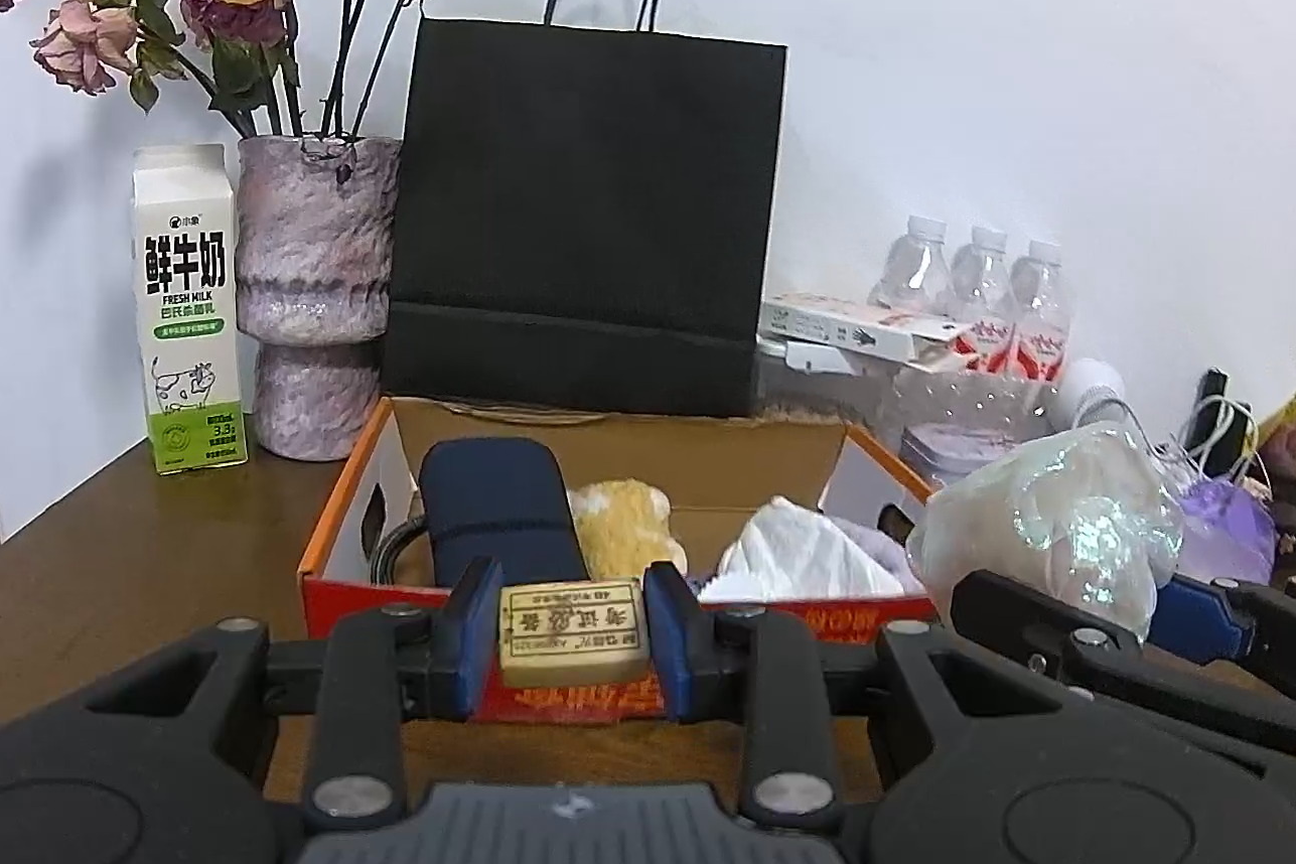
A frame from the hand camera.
If this photo were flipped vertically, which side would the fresh-milk carton @ (190, 325) be on, right or left?
left
If you read the photo like a line of Hebrew text, does the fresh-milk carton @ (190, 325) come before or after the middle?
after
